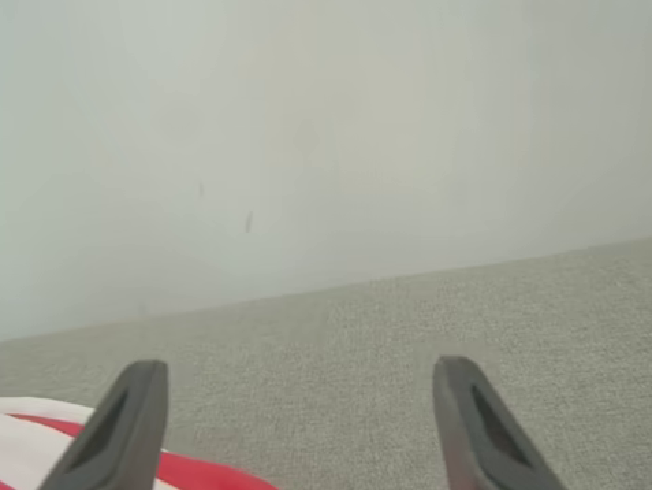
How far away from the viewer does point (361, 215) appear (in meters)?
0.542

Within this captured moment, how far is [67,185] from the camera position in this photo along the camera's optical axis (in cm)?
54.5

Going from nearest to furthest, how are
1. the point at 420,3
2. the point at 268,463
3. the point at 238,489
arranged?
1. the point at 238,489
2. the point at 268,463
3. the point at 420,3

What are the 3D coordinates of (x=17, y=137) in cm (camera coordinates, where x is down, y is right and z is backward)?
(-8.4, -24.3, -53.1)

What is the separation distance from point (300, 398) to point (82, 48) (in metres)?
0.344

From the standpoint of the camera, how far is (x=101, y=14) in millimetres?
492

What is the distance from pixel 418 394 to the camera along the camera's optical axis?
27.8 centimetres

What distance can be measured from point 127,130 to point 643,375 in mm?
408

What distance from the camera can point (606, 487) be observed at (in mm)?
213

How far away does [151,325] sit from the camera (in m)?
0.404

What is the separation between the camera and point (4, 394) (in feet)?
1.135

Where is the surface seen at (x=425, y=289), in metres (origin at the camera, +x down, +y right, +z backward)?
(0.026, 0.057, -0.380)

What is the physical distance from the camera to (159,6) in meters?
0.488

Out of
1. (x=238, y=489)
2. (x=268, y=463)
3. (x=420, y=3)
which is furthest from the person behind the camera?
(x=420, y=3)

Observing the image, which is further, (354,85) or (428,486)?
(354,85)

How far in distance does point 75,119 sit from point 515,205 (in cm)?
34.9

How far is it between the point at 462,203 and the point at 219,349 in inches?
10.23

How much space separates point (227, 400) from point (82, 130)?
1.023 feet

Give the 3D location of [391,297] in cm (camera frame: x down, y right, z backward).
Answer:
(3.0, 3.7, -37.7)

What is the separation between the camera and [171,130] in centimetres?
52.3

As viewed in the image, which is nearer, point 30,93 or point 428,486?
point 428,486

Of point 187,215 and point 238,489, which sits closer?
point 238,489

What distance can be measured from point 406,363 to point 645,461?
11.1 centimetres
